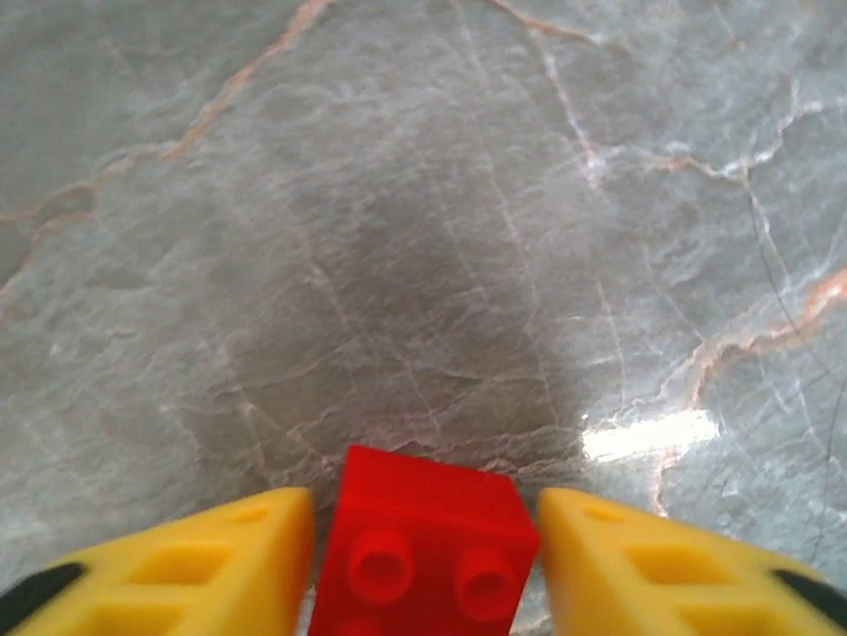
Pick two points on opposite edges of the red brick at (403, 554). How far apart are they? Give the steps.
Actual size ≈ 3.0 cm
Edges: (329, 539), (525, 580)
Size in pixels = √((525 - 329)² + (580 - 539)²) = 200 px
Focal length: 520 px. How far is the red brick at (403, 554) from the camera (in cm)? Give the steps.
Distance from the camera = focal length × actual size / size in pixels = 520 × 3.0 / 200 = 7.8 cm
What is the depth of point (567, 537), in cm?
7.9
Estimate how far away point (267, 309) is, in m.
0.090
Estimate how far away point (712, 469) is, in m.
0.101
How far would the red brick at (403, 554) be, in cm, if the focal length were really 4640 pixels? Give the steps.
Distance from the camera = focal length × actual size / size in pixels = 4640 × 3.0 / 200 = 69.6 cm
